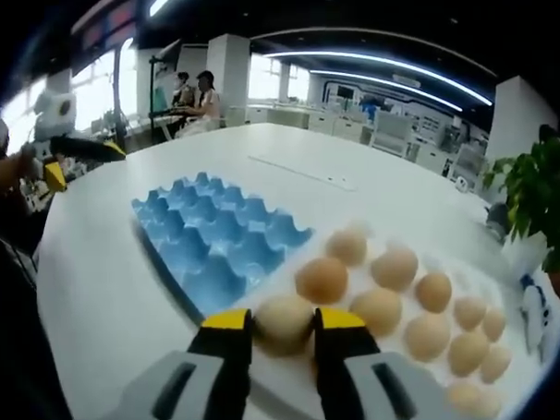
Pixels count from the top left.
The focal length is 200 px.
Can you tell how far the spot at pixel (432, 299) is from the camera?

11.1 centimetres.

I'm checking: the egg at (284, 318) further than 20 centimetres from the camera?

No.

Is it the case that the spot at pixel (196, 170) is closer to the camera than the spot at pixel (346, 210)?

No.

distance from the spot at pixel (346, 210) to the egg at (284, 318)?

23.5 centimetres.

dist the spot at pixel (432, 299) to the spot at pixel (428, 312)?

1.3 centimetres.

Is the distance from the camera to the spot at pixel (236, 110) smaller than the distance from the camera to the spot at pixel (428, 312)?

No.

